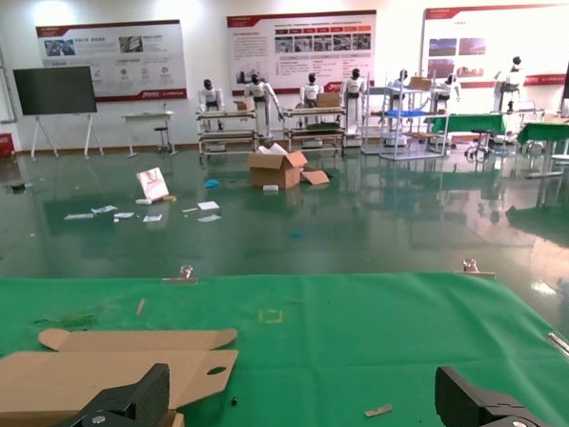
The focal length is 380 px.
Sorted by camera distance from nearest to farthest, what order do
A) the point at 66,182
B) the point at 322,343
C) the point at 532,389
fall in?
the point at 532,389 → the point at 322,343 → the point at 66,182

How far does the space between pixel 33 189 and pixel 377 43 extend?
595.6 centimetres

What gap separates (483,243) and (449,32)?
15.756ft

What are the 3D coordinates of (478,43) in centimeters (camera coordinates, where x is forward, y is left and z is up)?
(641.5, -334.7, 293.2)

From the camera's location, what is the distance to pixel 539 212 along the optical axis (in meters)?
3.93

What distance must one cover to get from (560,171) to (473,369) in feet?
19.95

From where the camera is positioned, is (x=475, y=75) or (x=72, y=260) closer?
(x=72, y=260)

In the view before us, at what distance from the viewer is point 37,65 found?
21.064 ft

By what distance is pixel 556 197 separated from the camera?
4343 millimetres

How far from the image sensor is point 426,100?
256.37 inches

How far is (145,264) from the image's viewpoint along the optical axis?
2.80 meters

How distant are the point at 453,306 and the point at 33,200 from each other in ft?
16.71

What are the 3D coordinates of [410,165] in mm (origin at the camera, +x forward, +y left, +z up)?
(5962, -1999, 766)

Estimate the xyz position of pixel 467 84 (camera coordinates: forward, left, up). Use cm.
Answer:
(663.8, -325.4, 229.9)

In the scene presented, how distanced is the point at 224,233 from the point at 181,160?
3.54m

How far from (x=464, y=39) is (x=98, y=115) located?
6641 mm

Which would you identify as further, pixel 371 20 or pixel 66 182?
pixel 371 20

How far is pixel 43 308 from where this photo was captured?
67.3 centimetres

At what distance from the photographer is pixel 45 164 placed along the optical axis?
6.27 m

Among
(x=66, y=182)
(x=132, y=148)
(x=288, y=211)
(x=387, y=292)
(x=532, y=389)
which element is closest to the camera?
(x=532, y=389)

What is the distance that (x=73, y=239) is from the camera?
3.27 metres

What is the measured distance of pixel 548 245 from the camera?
3.16 meters

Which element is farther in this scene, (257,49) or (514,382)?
(257,49)
